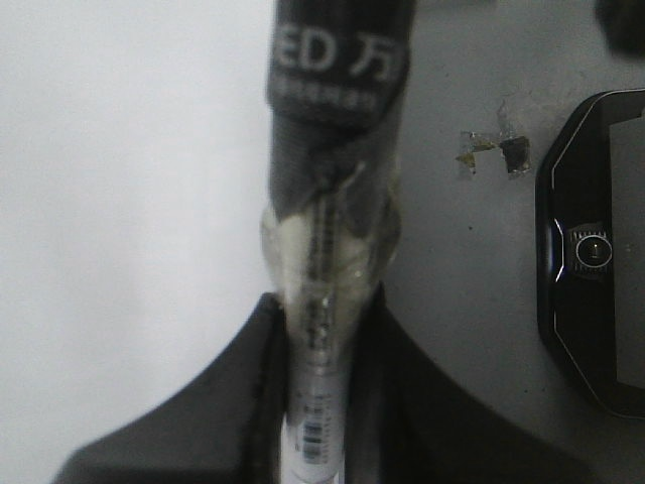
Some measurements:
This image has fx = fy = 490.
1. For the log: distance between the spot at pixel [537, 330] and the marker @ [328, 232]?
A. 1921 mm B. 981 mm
B.
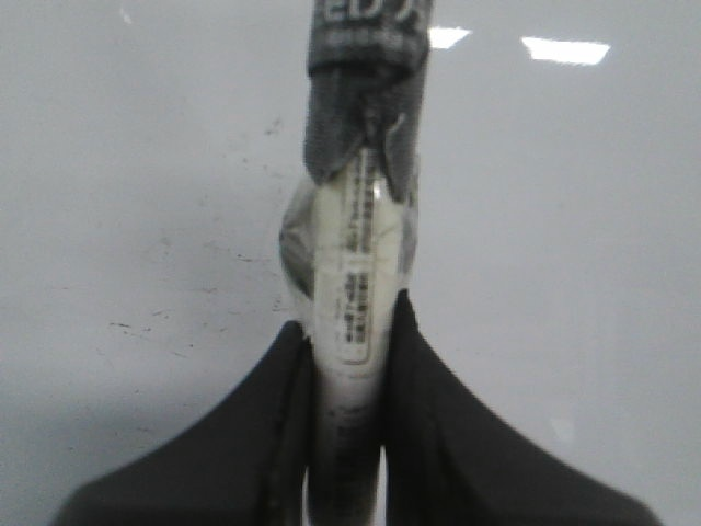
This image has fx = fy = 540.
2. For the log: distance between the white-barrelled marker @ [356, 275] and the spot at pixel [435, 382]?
23 mm
